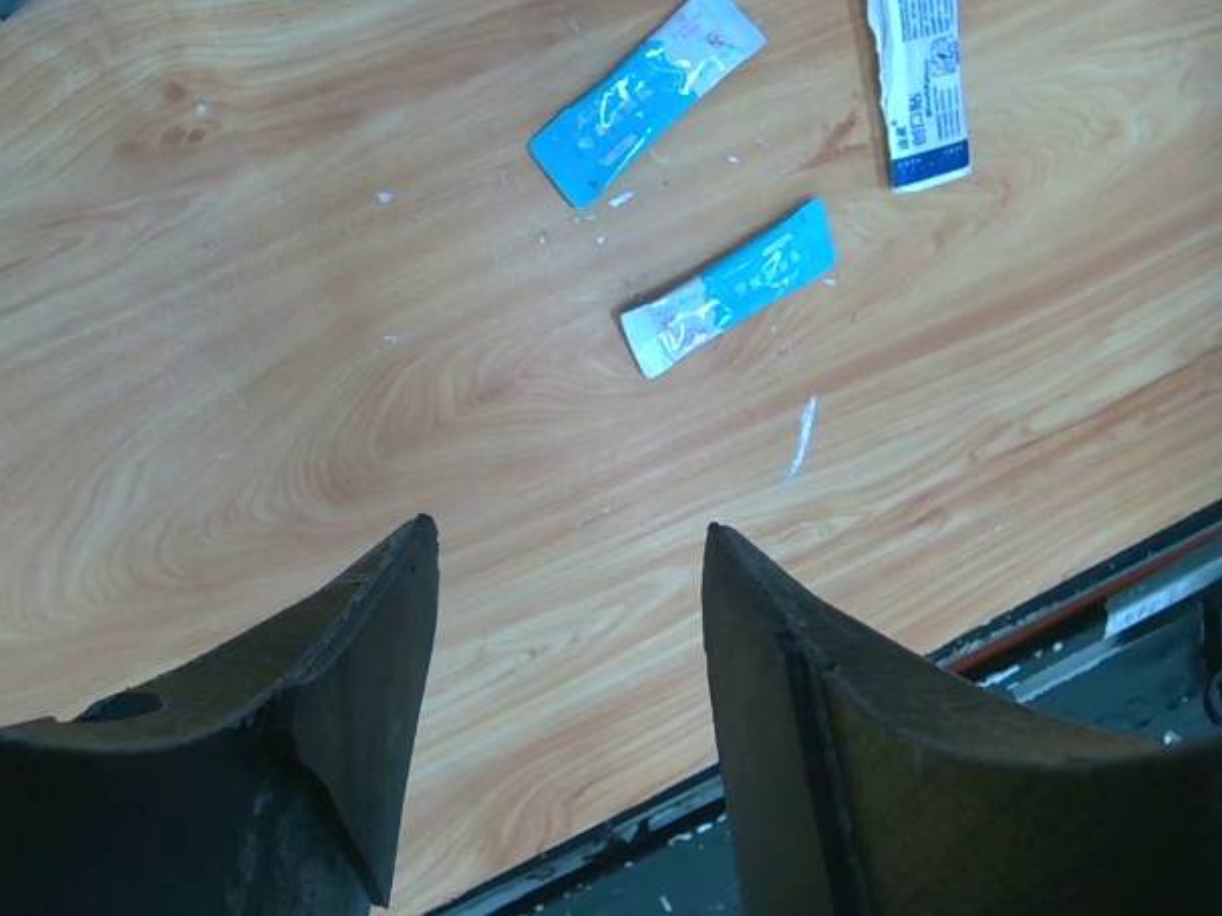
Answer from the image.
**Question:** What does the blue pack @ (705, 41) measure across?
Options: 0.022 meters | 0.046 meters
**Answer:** 0.022 meters

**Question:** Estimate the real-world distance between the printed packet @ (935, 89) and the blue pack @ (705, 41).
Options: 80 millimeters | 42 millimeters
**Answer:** 80 millimeters

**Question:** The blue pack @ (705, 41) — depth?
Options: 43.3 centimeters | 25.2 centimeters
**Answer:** 25.2 centimeters

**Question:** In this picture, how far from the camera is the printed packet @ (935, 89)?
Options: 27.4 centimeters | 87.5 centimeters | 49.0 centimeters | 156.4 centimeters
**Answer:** 27.4 centimeters

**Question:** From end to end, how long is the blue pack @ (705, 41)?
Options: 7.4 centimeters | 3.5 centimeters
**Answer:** 7.4 centimeters

